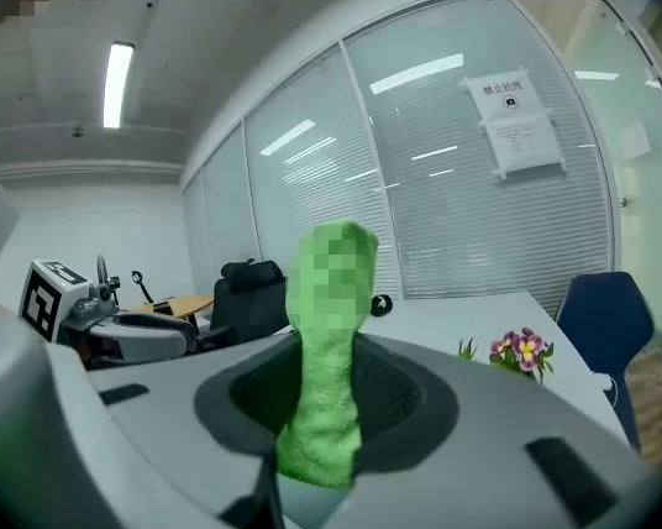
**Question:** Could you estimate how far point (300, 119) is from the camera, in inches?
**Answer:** About 39.9 inches.

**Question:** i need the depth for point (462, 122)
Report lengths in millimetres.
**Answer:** Around 580 millimetres.

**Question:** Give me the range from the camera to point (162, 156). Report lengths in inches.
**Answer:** It's roughly 87.1 inches from the lens.

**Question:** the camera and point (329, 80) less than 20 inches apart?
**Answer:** no

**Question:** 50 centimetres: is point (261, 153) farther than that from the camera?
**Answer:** yes

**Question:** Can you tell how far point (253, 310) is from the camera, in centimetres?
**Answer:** Looks like 115.4 centimetres.

